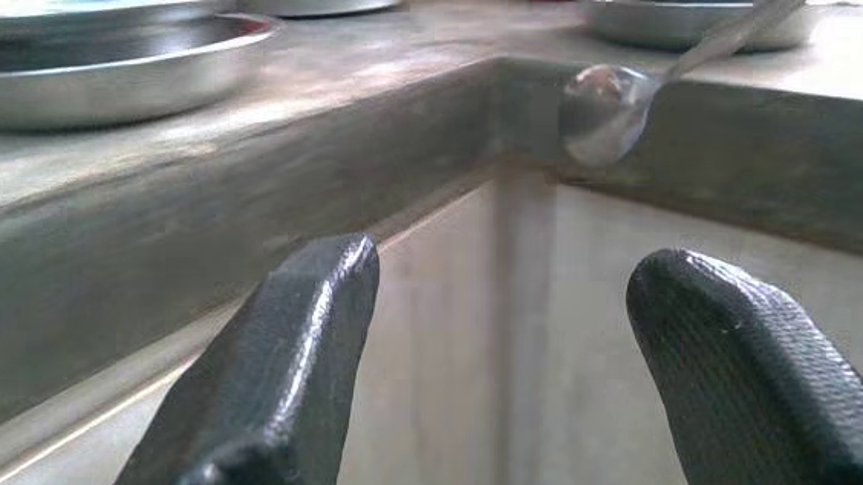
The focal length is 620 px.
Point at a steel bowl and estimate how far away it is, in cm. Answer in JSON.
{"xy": [141, 74], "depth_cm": 25.6}
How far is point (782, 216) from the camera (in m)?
0.348
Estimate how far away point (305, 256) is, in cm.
8.7
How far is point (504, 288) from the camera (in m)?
0.495
